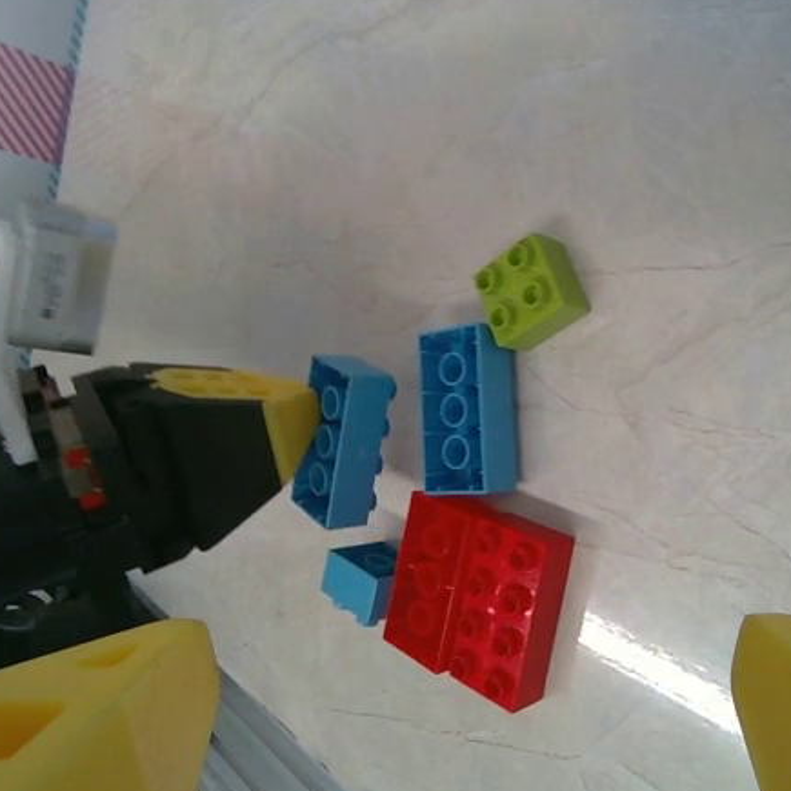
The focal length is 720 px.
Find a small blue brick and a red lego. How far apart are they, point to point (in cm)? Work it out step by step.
Small blue brick: pixel (466, 371), depth ≈ 26.9 cm
Red lego: pixel (491, 631), depth ≈ 25.9 cm
Difference in the image plane ≈ 9.5 cm
Depth difference = 26.9 − 25.9 = 1.0 cm
Straight-line distance = √(difference in the image plane² + depth difference²) = √(9.5² + 1.0²) = 9.6 cm
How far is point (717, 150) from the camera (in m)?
0.234
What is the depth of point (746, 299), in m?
0.226
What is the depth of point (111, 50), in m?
0.552
